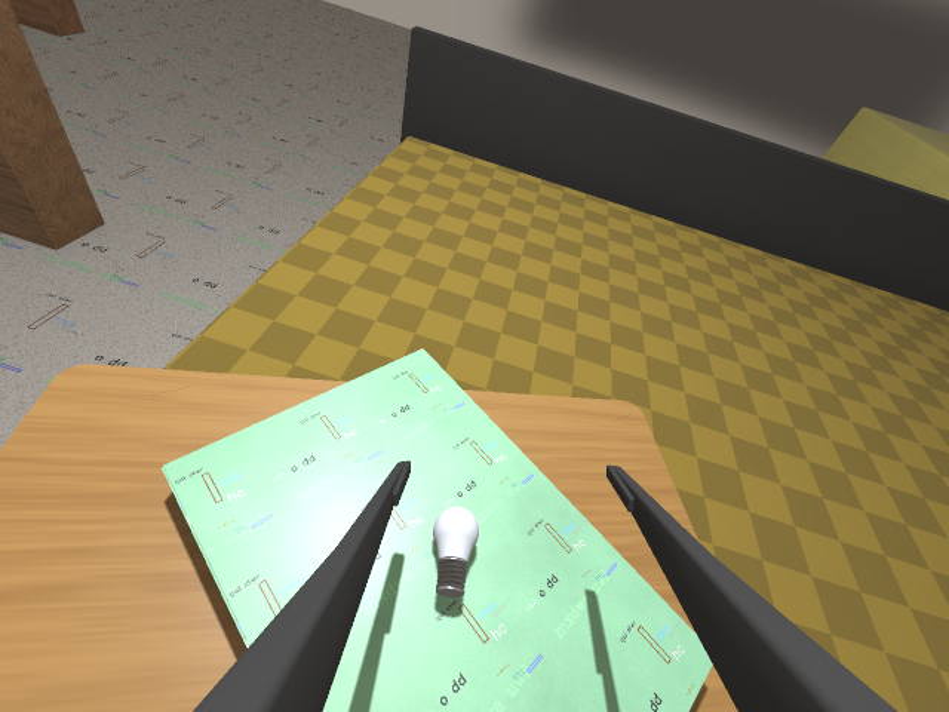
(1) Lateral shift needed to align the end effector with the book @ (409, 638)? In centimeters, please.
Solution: left: 4 cm
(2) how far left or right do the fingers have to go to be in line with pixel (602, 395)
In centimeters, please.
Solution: right: 8 cm
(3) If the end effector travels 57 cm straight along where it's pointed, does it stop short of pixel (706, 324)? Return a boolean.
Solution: false
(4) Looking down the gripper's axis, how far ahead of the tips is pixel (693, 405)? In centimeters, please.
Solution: 17 cm
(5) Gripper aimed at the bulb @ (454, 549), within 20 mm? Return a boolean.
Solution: false
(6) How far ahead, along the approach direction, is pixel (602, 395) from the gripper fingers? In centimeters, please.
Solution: 15 cm
